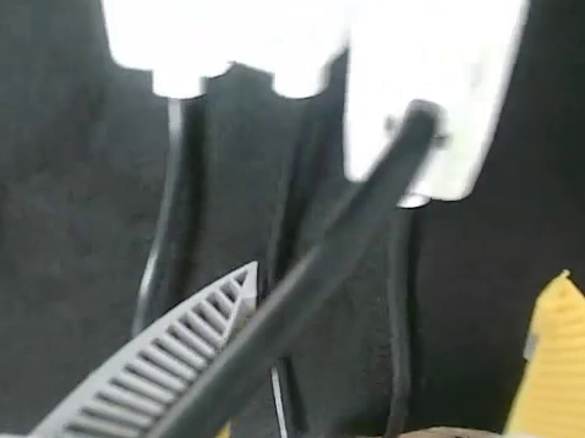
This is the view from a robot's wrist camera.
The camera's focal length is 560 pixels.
I need to know which of the point at (28, 181) and the point at (305, 383) is farther from the camera. -> The point at (305, 383), it's more distant.
Let me know the depth of the point at (570, 246). -> Roughly 6.7 inches from the viewpoint.
Depth to the point at (417, 267), please. -> 6.9 inches or so.
How far into the scene is the point at (21, 225), counting from the camera? -> 6.6 inches, roughly.
What's the distance from my viewpoint to the point at (136, 253)? -> It's roughly 6.8 inches from the lens.
From the camera, how far is the point at (380, 334)? -> Around 7.3 inches.
